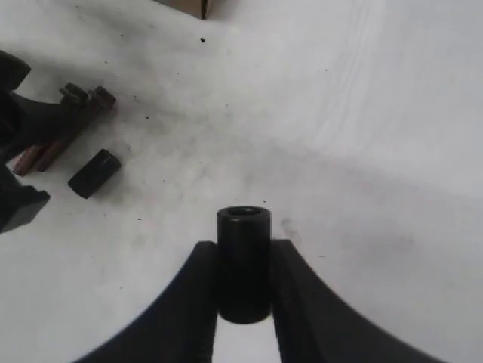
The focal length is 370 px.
How wide does the loose sleeve at (94,172) measure?
Probably around 1.8 cm.
What's the range from the camera to the bolts at (101,100)?
26.3 cm, roughly.
Along its longest axis, how long is the loose sleeve at (94,172)?
It comes to about 3.5 cm.
Distance of the loose sleeve at (94,172) from the lens?
Approximately 25.7 cm.
